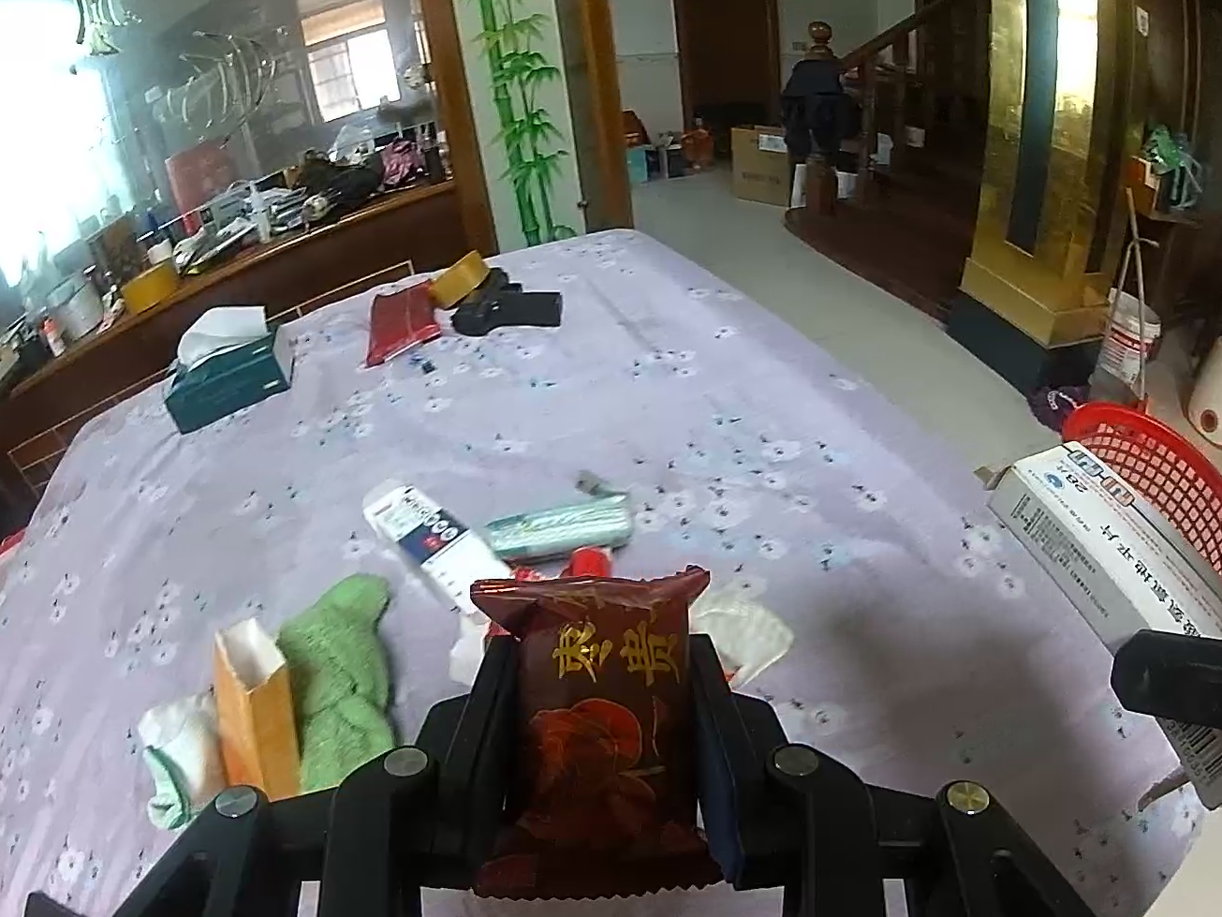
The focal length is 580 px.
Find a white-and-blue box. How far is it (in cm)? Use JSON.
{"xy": [428, 536], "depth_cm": 31.2}
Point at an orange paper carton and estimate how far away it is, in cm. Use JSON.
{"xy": [255, 714], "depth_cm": 18.7}
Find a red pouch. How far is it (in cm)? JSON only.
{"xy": [400, 327], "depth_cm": 56.8}
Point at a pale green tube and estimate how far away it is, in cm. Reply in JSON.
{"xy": [559, 531], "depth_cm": 29.2}
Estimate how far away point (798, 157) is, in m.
2.54
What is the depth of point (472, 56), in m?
0.77
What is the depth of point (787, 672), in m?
0.26
